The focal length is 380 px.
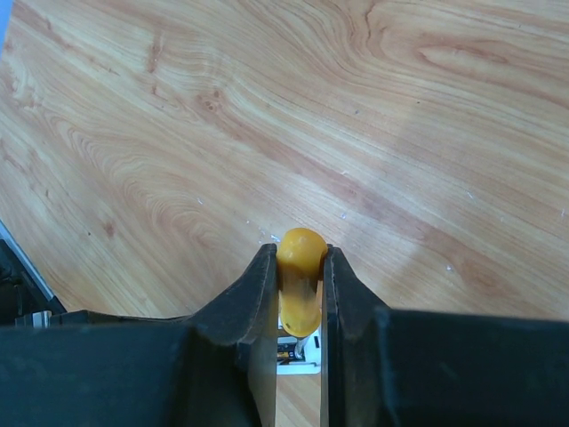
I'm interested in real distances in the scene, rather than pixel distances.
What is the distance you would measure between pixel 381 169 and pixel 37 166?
0.425 meters

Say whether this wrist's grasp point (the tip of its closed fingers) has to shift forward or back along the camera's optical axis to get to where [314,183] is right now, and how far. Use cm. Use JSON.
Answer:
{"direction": "forward", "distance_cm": 10.1}

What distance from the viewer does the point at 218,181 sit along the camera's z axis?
0.978 feet

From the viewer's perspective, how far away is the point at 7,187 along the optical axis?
50.7cm

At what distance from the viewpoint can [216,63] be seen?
0.991ft

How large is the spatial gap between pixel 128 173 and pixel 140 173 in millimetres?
18

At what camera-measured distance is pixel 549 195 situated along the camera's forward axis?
17.7cm

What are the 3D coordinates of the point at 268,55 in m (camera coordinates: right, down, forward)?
(-0.011, -0.113, 0.274)

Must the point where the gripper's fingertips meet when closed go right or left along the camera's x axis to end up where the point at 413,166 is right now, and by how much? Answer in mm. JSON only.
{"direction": "right", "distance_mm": 74}

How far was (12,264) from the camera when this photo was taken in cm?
47.0

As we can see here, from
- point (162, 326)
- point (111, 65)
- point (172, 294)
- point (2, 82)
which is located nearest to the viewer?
point (162, 326)

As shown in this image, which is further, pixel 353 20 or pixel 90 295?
pixel 90 295

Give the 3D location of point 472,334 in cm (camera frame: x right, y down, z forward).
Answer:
(1.7, 1.1, 3.3)

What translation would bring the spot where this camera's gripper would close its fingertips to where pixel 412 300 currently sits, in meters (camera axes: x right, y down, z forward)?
(0.073, 0.032, 0.063)

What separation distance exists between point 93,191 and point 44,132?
0.129 metres

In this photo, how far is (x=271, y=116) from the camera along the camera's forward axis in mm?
271

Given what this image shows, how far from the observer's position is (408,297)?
0.702 feet

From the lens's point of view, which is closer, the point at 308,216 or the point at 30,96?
the point at 308,216

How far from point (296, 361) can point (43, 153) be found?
400 mm

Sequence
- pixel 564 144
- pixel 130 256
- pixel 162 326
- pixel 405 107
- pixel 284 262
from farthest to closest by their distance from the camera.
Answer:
pixel 130 256
pixel 405 107
pixel 564 144
pixel 284 262
pixel 162 326

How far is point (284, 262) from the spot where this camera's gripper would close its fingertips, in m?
0.023

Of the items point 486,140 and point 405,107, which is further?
point 405,107

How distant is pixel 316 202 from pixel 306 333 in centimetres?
12.0

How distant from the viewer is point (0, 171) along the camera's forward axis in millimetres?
519

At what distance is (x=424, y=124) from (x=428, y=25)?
57mm

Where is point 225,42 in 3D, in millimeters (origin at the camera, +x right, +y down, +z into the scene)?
(-46, -134, 298)

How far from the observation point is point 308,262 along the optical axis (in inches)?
4.89
